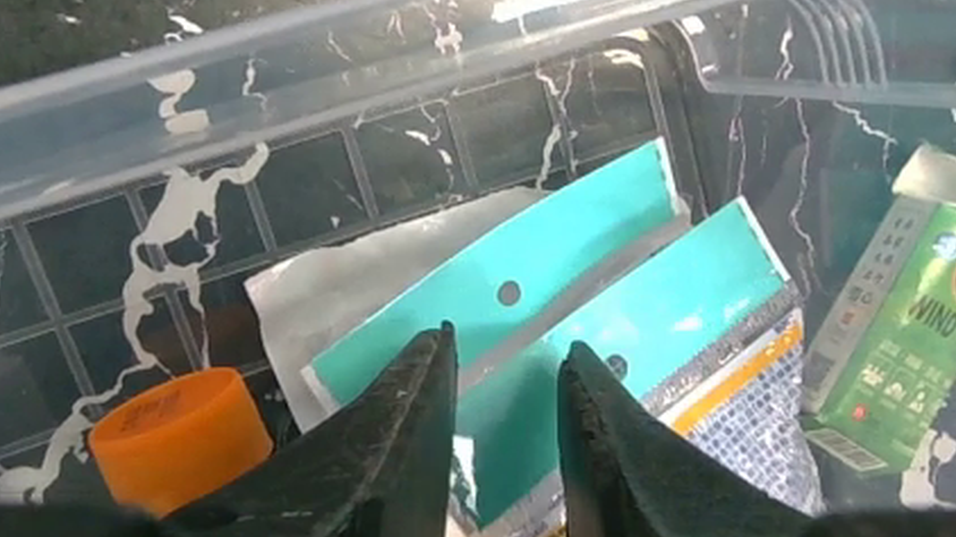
1. How deep is the green carton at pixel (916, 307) relative to the fingertips, in the gripper's pointing direction?
[a] 5.7 cm
[b] 3.6 cm
[b] 3.6 cm
2. hmm, the green carton... left of my hand or right?
[a] left
[b] right
[b] right
